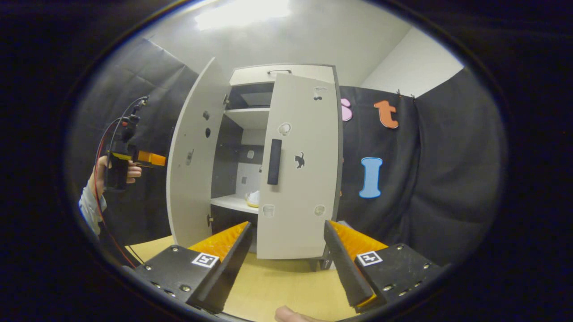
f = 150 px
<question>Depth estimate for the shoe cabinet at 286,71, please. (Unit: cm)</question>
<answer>57.4 cm</answer>
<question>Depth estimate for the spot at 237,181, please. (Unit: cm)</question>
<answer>81.7 cm</answer>
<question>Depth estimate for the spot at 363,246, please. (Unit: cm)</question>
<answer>8.3 cm</answer>
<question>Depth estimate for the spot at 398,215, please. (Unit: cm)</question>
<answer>81.3 cm</answer>
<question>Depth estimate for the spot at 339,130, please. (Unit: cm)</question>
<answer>50.0 cm</answer>
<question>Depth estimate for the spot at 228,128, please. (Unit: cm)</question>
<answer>66.8 cm</answer>
